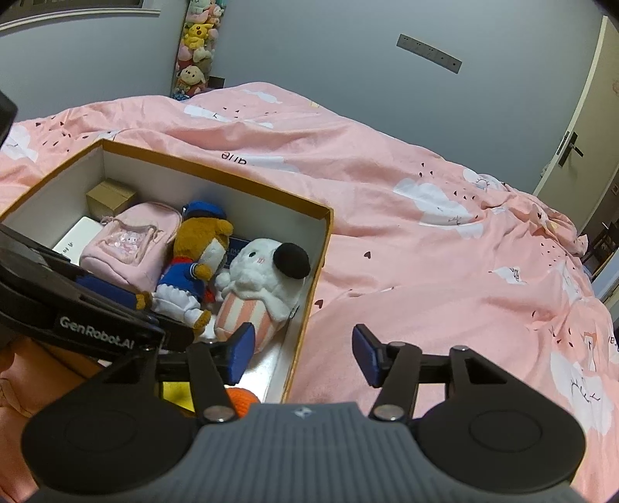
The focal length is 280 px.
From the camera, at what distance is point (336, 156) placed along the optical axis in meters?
0.525

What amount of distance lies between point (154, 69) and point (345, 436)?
216.8 cm

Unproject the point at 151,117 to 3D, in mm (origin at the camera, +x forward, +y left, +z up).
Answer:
(475, 308, 283)

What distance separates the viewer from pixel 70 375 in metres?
0.189

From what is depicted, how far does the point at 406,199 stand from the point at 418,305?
0.306m

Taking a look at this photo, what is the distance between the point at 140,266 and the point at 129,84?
1801mm

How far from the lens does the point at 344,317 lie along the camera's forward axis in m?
0.282

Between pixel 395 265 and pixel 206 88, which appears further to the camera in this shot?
pixel 206 88

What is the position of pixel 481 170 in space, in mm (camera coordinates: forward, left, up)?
(1625, -1209, 595)

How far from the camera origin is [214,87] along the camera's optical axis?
1.837 meters

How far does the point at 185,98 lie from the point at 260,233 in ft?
6.430

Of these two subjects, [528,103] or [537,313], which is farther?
[528,103]

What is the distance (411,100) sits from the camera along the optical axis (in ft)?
5.133

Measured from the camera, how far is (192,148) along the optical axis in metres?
0.439

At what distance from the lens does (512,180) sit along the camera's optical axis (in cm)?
155.9

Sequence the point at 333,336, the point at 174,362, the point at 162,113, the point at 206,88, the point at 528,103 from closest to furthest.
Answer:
the point at 174,362 → the point at 333,336 → the point at 162,113 → the point at 528,103 → the point at 206,88

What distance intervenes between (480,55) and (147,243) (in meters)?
2.067

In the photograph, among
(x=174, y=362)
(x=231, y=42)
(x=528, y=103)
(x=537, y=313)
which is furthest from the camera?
(x=231, y=42)

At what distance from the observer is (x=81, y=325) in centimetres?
8.4

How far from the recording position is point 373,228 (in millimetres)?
444

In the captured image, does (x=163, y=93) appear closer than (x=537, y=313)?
No

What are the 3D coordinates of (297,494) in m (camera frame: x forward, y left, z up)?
(0.033, 0.001, -0.036)

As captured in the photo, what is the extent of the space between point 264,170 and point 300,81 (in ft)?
5.352
